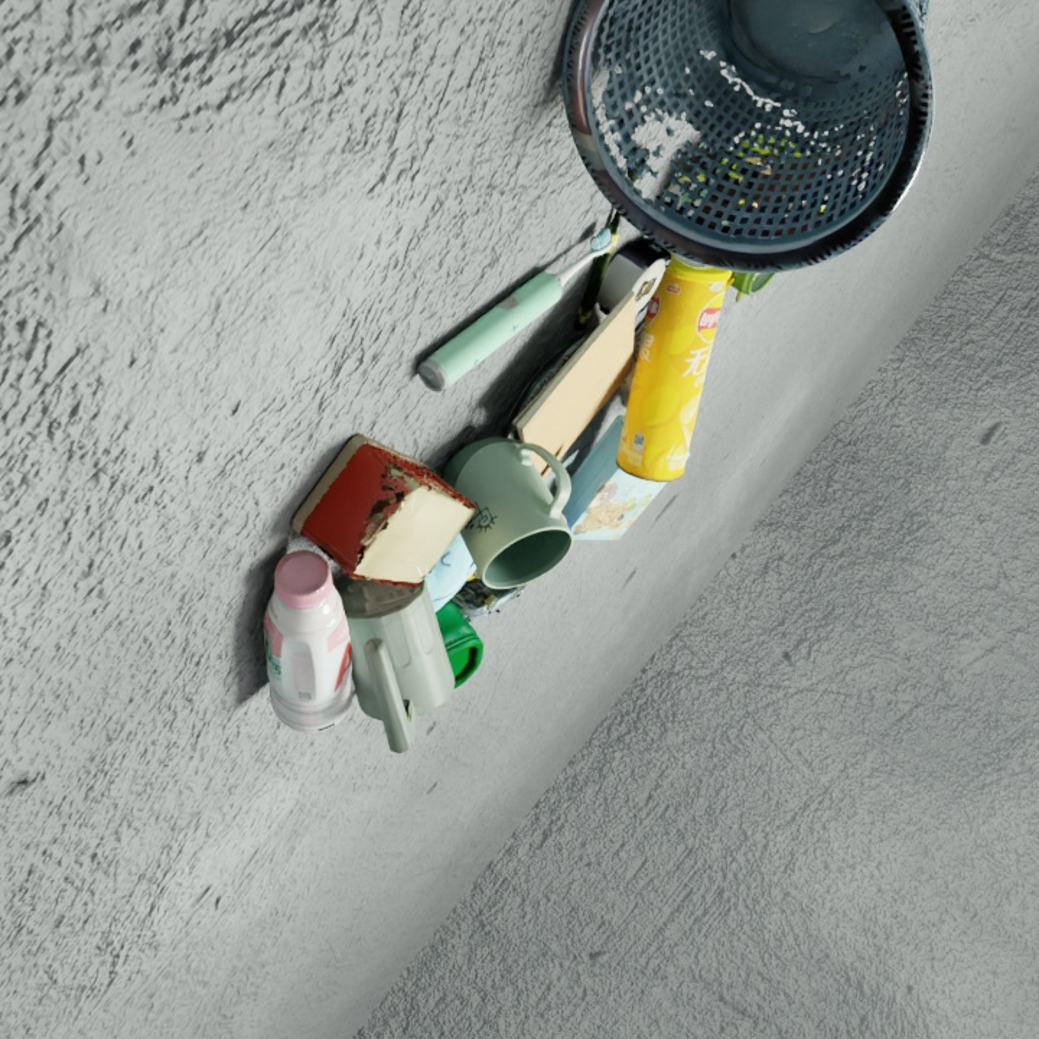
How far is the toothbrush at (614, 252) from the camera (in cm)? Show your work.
Opposite edges: (580, 142), (577, 328)
Real size parallel to the image plane ≈ 15.3 cm
Size in the image = √((580 - 577)² + (328 - 142)²) = 186 px
Focal length ≈ 1320 px
Distance from the camera = focal length · real size / size in the image = 1320 · 15.3 / 186 = 108.6 cm
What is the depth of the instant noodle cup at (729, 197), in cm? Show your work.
Opposite edges: (642, 197), (842, 197)
Real size parallel to the image plane ≈ 17.6 cm
Size in the image = 842 - 642 = 200 px
Distance from the camera = focal length · real size / size in the image = 1320 · 17.6 / 200 = 116.2 cm
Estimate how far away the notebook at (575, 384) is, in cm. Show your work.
Opposite edges: (635, 293), (522, 442)
Real size parallel to the image plane ≈ 16.7 cm
Size in the image = √((635 - 522)² + (442 - 293)²) = 187 px
Distance from the camera = focal length · real size / size in the image = 1320 · 16.7 / 187 = 117.9 cm
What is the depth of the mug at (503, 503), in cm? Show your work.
Opposite edges: (502, 437), (502, 590)
Real size parallel to the image plane ≈ 12.7 cm
Size in the image = 590 - 437 = 153 px
Distance from the camera = focal length · real size / size in the image = 1320 · 12.7 / 153 = 109.6 cm
